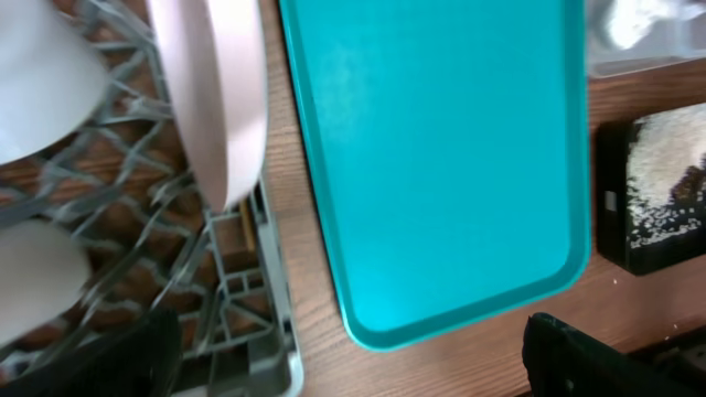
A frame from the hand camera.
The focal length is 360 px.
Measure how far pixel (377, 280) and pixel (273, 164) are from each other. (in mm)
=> Best guess: 156 millimetres.
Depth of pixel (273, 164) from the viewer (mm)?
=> 321 millimetres.
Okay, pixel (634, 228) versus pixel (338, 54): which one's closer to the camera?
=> Pixel (338, 54) sits closer.
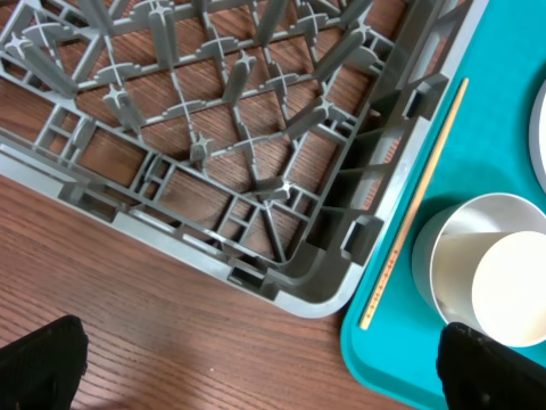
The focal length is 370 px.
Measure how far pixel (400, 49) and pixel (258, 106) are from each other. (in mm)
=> Best guess: 122 millimetres.
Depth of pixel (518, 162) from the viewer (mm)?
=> 349 millimetres.
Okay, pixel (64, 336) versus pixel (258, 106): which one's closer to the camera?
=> Pixel (64, 336) sits closer.
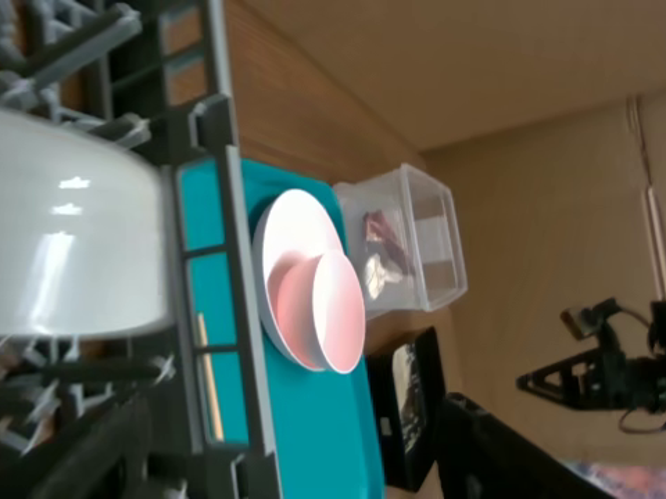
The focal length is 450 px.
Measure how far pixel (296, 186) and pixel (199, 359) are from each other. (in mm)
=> Best guess: 289 millimetres.
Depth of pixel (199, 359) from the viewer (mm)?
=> 236 millimetres.
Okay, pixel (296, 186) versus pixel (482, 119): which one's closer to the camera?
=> Pixel (296, 186) sits closer.
